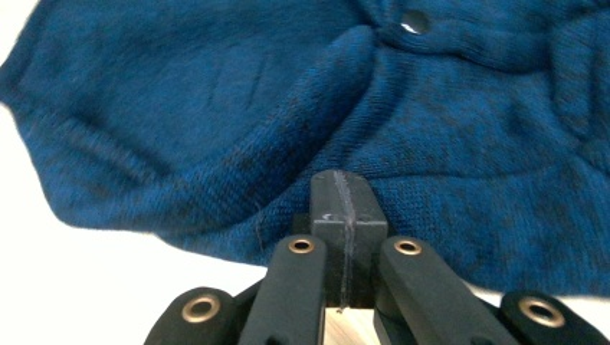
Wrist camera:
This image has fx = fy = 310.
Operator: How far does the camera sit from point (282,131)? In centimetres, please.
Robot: 10.0 centimetres.
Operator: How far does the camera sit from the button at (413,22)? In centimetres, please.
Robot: 13.8 centimetres.
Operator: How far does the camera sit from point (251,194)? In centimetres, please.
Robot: 9.8 centimetres.
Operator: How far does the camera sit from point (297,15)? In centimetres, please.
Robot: 15.5 centimetres.
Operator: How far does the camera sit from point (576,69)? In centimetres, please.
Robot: 11.3 centimetres.
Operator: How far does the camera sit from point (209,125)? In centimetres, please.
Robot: 11.9 centimetres.
